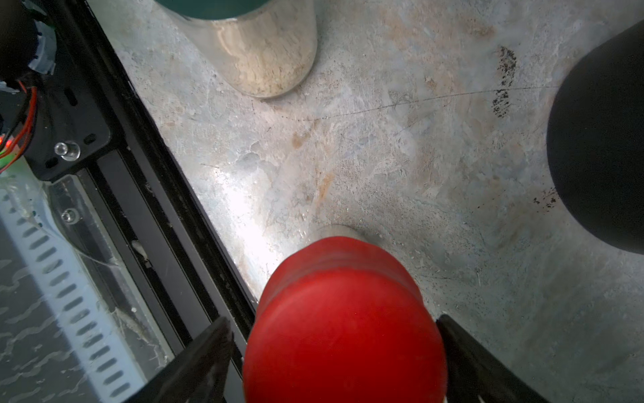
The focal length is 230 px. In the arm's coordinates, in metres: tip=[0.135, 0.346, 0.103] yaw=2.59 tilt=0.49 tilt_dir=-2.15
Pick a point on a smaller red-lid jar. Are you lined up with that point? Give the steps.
Smaller red-lid jar: pixel (342, 321)
Spot straight below the gripper: (329, 328)
Offset right in the image ≈ 0.003 m
Offset up in the image ≈ 0.017 m
Image right, in the arm's axes = (cos(yaw), sin(yaw)) = (cos(2.59), sin(2.59)) = (-0.852, 0.524)
Image up, in the arm's axes = (-sin(yaw), cos(yaw)) = (-0.524, -0.852)
Move = offset right · image right + offset up · image up = 0.003 · (-0.852, 0.524) + 0.017 · (-0.524, -0.852) = (-0.011, -0.013) m
New position = tip + move = (0.135, 0.346) + (-0.011, -0.013) = (0.124, 0.333) m
Distance to move = √((-0.011)² + (-0.013)²) = 0.017 m
Lined up (within 0.02 m)? 0.017 < 0.02, so yes
